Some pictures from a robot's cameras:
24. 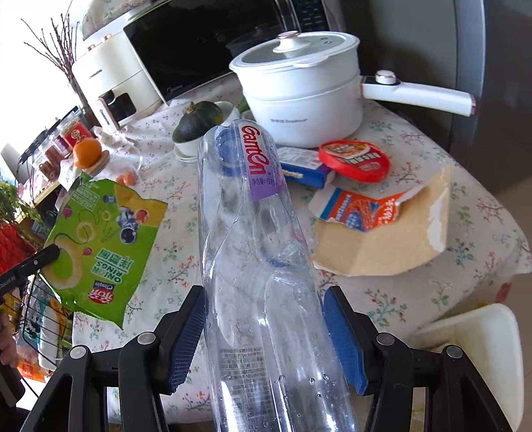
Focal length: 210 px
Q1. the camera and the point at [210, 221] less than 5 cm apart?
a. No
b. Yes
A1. a

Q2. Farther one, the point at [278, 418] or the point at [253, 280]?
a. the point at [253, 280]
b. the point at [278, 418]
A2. a

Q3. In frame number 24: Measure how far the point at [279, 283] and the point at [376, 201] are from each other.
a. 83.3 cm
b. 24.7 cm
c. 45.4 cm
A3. b

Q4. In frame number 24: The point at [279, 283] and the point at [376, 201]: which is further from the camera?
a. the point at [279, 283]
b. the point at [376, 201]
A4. b

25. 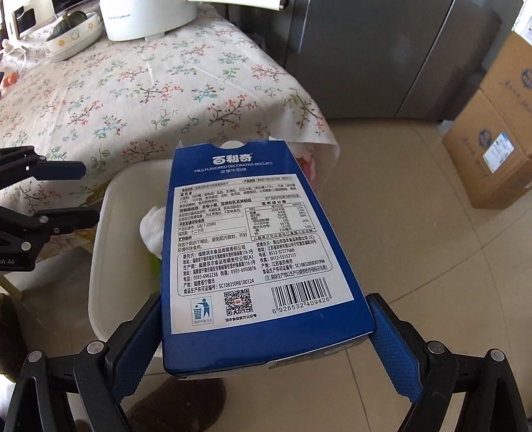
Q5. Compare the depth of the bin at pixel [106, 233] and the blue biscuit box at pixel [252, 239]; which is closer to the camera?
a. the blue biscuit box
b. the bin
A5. a

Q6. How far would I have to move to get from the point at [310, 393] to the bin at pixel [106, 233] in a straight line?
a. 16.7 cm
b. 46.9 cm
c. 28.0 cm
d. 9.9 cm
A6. b

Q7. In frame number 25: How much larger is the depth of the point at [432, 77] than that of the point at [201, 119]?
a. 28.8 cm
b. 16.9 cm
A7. a

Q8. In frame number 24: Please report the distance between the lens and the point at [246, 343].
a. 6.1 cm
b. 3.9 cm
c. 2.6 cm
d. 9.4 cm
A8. d

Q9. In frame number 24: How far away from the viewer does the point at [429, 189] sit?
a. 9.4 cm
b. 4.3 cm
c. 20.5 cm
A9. c

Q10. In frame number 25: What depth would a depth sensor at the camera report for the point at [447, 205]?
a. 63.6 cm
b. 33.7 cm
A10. a

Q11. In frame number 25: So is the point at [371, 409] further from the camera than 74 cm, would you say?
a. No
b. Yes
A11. a

